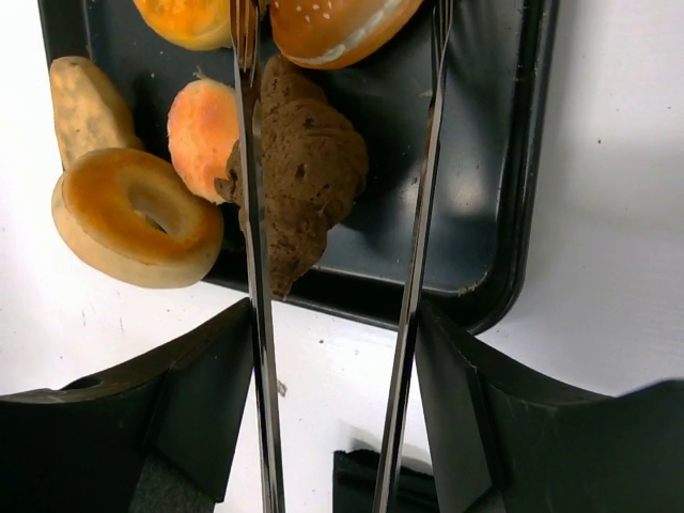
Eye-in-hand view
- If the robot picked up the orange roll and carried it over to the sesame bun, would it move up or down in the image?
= up
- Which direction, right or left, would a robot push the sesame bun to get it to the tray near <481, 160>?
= right
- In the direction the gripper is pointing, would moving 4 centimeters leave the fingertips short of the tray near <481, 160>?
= Yes
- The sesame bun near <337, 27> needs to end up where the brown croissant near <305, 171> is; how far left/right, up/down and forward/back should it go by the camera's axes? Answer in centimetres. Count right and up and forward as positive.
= (-1.4, -5.9, 0.7)
